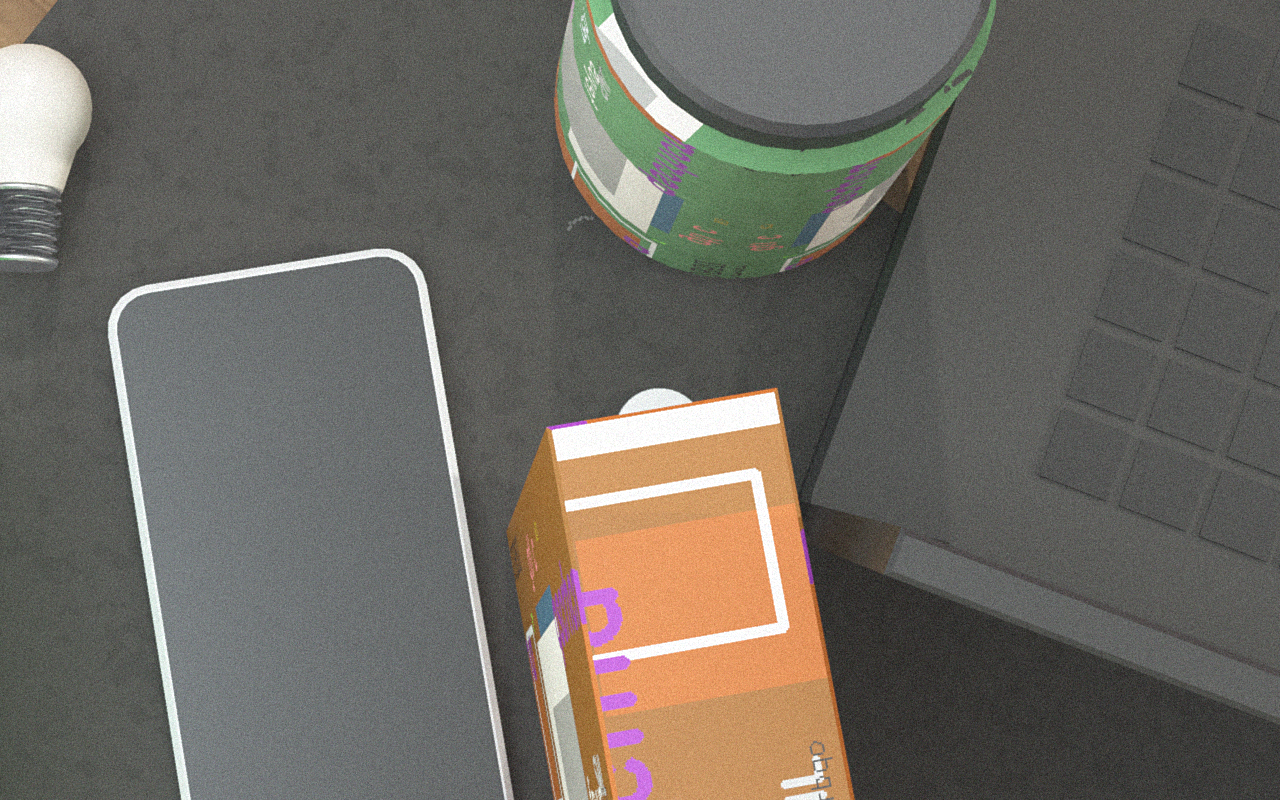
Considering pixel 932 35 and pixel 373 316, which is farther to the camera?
pixel 373 316

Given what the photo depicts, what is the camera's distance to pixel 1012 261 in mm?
781

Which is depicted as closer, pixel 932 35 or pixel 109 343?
pixel 932 35

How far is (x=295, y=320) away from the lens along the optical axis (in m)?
0.770

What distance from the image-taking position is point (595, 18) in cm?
66.8

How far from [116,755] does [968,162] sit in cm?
22.9

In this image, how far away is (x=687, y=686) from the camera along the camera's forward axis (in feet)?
1.950

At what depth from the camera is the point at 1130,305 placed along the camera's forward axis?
30.72 inches

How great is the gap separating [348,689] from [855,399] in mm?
128

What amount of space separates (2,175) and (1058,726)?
261mm

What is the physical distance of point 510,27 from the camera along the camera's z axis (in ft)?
2.597

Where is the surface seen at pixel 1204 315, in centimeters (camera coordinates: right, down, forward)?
(12.6, -1.9, 78.1)

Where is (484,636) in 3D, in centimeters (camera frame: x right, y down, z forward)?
(-3.4, 5.2, 76.5)

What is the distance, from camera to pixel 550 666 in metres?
0.700

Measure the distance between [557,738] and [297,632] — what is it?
7.4 cm

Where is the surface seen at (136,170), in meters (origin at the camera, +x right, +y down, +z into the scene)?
(-0.112, -0.051, 0.781)

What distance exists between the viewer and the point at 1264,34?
31.19 inches

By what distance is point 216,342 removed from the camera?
76.8 centimetres

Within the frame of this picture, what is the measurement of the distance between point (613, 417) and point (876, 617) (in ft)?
0.635

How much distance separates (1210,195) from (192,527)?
0.238 m
